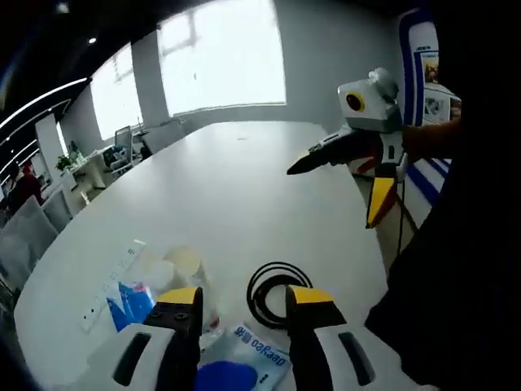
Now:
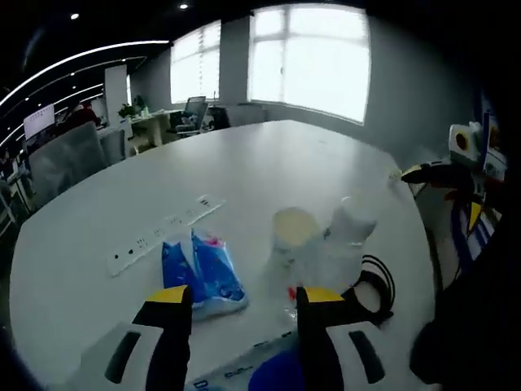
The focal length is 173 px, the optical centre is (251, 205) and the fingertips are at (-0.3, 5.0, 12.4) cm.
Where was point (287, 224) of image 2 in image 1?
[183, 258]
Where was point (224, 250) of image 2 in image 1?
[147, 293]
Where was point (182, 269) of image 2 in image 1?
[124, 316]
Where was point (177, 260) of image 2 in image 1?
[118, 310]
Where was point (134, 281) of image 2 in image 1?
[101, 332]
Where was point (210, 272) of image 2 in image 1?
[139, 315]
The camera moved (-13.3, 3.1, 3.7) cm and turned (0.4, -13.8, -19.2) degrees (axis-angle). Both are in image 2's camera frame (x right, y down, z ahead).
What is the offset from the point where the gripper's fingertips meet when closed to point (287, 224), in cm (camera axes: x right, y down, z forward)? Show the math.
Match in image 1: (183, 258)
Lens distortion: too large to triangulate
Depth: about 22.9 cm
Right of the camera = (x - centre x) * depth / focal length = (287 - 251) * 22.9 / 173 = 4.8 cm
Down from the camera = (y - centre y) * depth / focal length = (224 - 205) * 22.9 / 173 = 2.5 cm
From the fingertips = (right, down, depth) - fingertips = (4.8, 2.5, 22.9) - (-0.3, 5.0, 12.4) = (5.1, -2.5, 10.5) cm
Between the fingers? no
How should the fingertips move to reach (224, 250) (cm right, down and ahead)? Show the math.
Match in image 1: (147, 293)
Lens distortion: too large to triangulate
Depth: about 25.9 cm
Right of the camera: about -4.3 cm
Down from the camera: about 6.9 cm
From the fingertips = (right, down, depth) - fingertips = (-4.3, 6.9, 25.9) - (-0.3, 5.0, 12.4) = (-4.0, 1.9, 13.5) cm
Between the fingers? no
